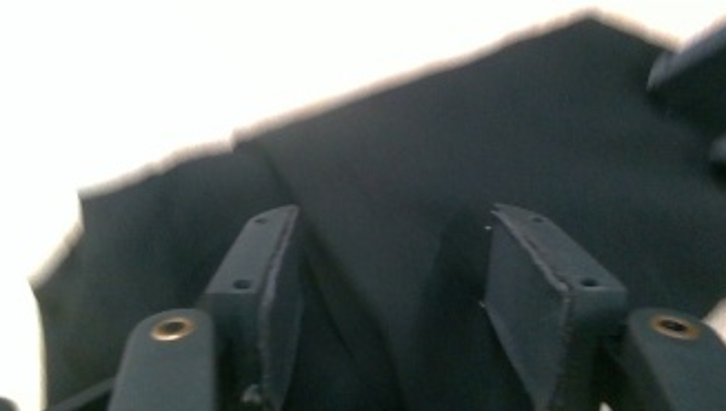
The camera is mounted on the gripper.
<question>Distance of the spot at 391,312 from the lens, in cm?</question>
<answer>16.3 cm</answer>
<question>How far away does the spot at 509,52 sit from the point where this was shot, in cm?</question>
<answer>25.5 cm</answer>
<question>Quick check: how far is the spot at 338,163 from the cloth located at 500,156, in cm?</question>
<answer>7.3 cm</answer>
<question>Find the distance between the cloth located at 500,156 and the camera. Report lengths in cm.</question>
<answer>21.7 cm</answer>
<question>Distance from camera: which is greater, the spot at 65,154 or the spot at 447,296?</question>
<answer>The spot at 65,154</answer>
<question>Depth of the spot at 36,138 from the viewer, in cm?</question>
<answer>21.4 cm</answer>
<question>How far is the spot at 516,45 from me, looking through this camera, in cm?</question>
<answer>25.8 cm</answer>
